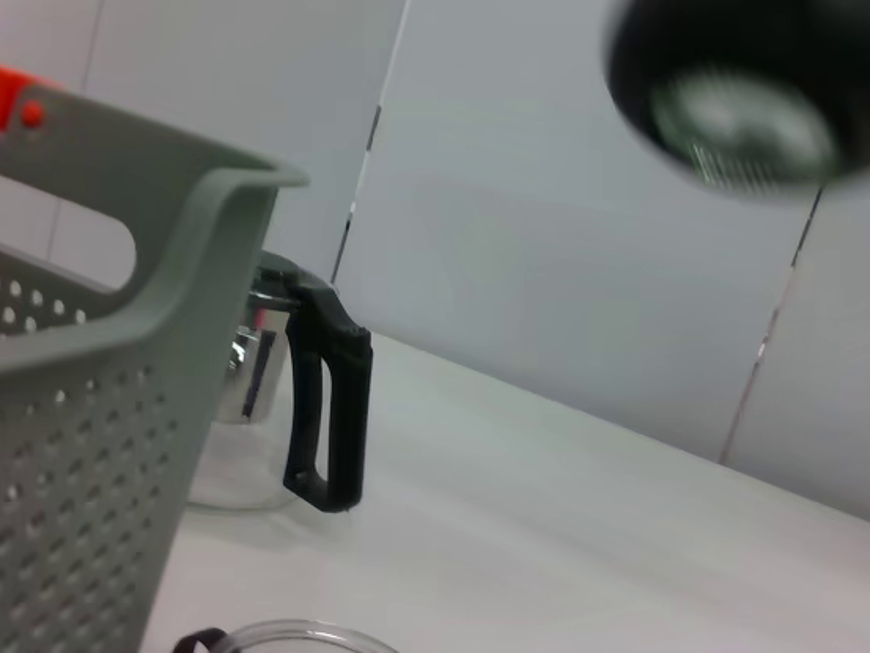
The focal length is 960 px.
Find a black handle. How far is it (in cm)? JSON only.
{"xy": [323, 334], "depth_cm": 46.3}
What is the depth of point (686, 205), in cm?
82.8
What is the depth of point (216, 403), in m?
0.290
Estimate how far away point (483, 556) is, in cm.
52.0
